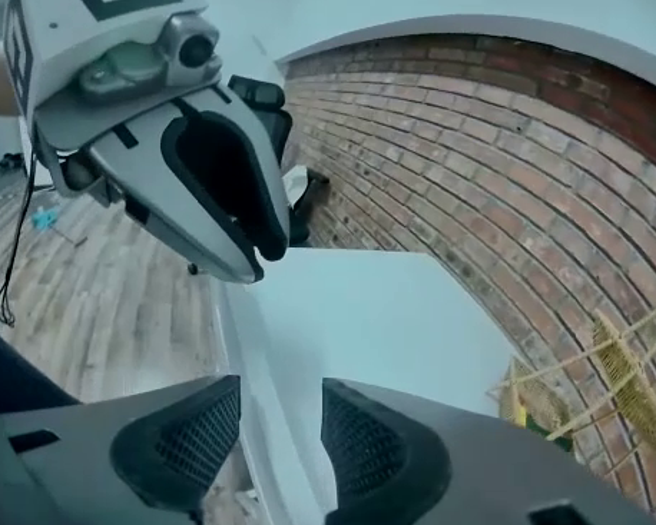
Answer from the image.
Which is closest to the camera between the point located at (267,391) and the spot at (453,394)? -> the point located at (267,391)
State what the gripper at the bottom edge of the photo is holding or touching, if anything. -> The gripper isn't holding anything.
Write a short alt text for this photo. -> Robot grippers over a white table by a brick wall
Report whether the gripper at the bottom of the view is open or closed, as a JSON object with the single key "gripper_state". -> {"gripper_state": "open"}
